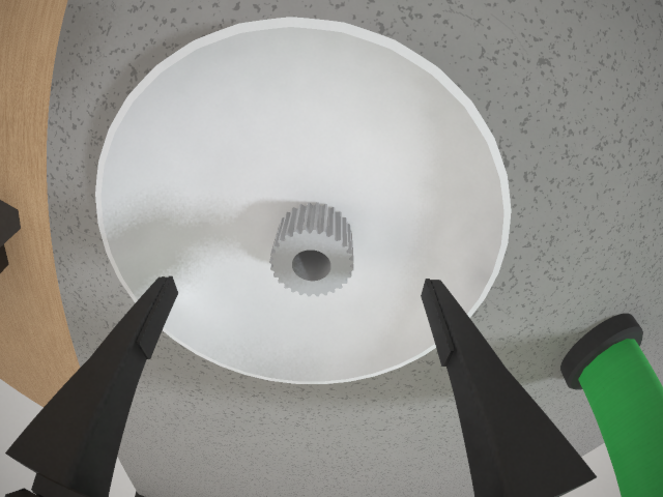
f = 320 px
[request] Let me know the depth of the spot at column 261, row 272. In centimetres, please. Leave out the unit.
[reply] 16.5
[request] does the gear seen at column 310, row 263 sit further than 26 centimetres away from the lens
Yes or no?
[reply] no
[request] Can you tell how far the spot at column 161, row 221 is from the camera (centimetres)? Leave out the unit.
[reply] 13.5
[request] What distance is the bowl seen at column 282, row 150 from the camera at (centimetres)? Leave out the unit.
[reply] 12.8
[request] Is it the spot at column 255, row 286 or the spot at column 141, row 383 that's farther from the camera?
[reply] spot at column 141, row 383
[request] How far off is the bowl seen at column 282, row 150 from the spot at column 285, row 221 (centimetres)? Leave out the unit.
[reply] 3.0
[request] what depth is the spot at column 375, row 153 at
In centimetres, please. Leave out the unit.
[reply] 12.8
